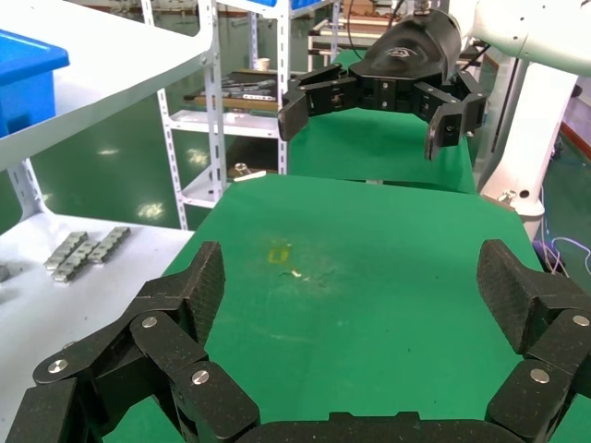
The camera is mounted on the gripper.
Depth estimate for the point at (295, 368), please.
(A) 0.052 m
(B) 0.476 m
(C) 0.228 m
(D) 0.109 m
(B)
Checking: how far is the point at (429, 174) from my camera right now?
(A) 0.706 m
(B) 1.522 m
(B)
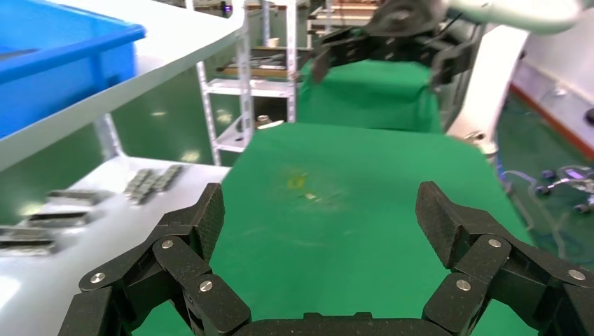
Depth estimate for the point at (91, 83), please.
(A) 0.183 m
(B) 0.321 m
(B)
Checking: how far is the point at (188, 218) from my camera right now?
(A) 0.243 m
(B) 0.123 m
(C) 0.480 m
(B)
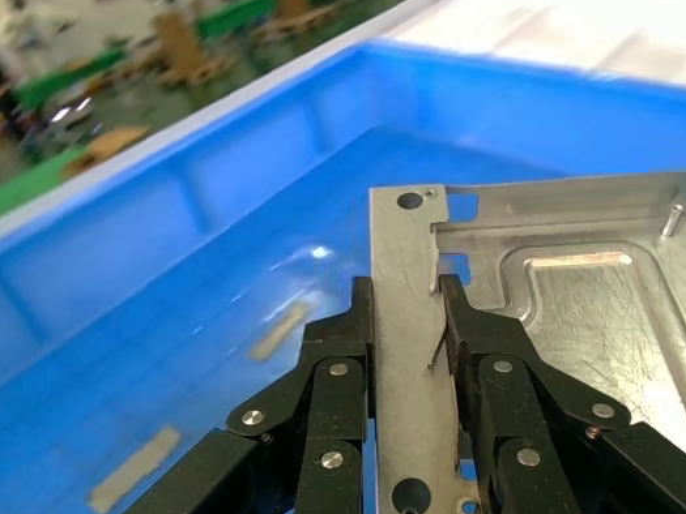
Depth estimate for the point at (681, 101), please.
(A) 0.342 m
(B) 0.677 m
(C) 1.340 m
(A)
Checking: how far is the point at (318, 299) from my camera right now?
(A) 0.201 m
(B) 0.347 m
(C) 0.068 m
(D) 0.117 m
(B)
